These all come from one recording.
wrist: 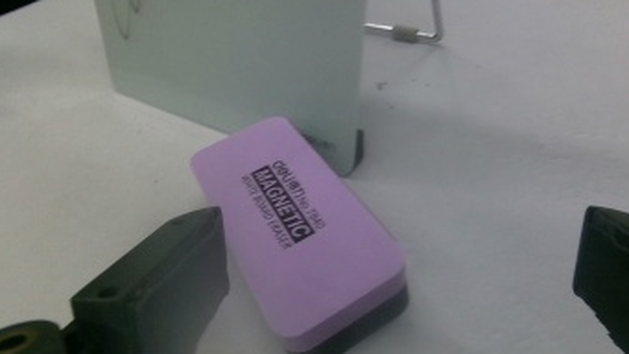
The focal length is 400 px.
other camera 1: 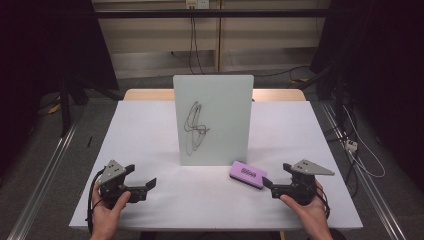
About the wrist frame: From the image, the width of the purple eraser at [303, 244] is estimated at 4.9 centimetres.
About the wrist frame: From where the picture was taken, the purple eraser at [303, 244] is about 14.2 centimetres away.
